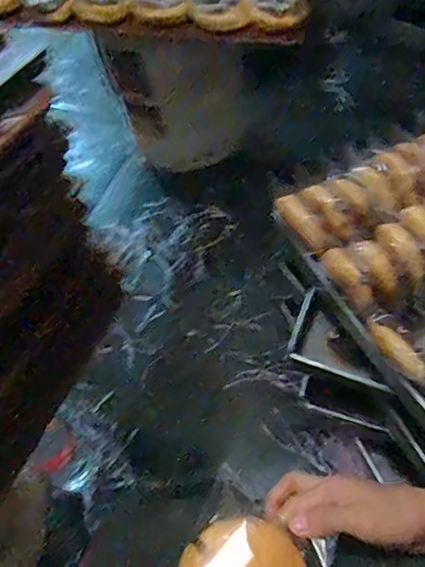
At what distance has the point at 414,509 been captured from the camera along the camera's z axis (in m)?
0.337

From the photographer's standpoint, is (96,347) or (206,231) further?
(206,231)

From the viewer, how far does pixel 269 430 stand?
0.823 metres

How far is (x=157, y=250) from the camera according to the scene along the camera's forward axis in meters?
1.016

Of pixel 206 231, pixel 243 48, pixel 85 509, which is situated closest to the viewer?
pixel 85 509

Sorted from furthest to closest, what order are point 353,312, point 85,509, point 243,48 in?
point 243,48, point 85,509, point 353,312

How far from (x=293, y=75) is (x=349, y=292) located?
0.462 metres

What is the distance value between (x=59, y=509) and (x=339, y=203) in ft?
1.985

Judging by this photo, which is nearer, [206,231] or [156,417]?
[156,417]

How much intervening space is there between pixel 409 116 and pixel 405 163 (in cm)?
11.5

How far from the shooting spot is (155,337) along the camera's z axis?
912mm

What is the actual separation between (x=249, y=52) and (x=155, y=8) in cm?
16.2

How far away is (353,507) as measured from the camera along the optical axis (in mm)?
338

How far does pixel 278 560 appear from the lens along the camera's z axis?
13.00 inches

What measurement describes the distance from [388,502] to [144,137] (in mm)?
964

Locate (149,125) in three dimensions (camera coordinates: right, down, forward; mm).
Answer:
(-135, -337, 1090)

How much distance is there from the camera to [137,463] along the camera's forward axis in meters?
0.822

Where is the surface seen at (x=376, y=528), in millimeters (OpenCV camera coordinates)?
(117, 175, 329)

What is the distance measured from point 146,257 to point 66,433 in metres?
0.376

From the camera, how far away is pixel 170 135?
1073mm

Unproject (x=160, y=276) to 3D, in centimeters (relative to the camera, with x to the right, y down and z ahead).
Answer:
(-10.2, -1.2, 99.0)

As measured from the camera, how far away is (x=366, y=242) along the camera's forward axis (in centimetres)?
58.4
